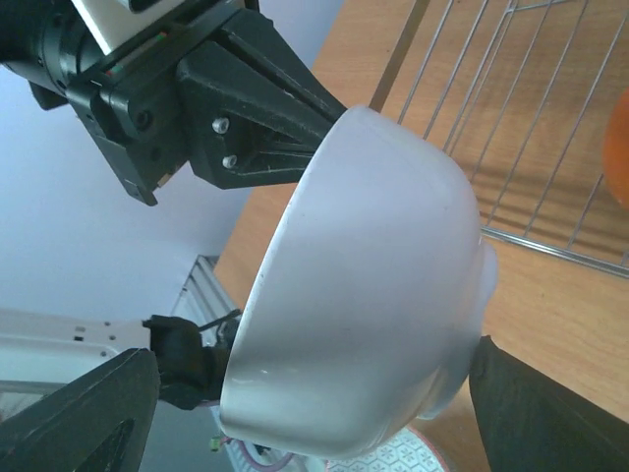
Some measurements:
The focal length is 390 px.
**Question:** the depth at the spot at x=572, y=230? Answer in a sentence.
**Answer:** The distance from the camera to the spot at x=572, y=230 is 0.272 m.

**Question:** Which is nearer in depth, the spot at x=72, y=344 or the spot at x=16, y=419? Answer in a sentence.
**Answer:** Comparing how far the spot at x=72, y=344 and the spot at x=16, y=419 are from the camera, the nearer is the spot at x=16, y=419.

**Question:** So is the spot at x=486, y=145 further from the camera than 0.7 m, would you say? Yes or no?
**Answer:** No

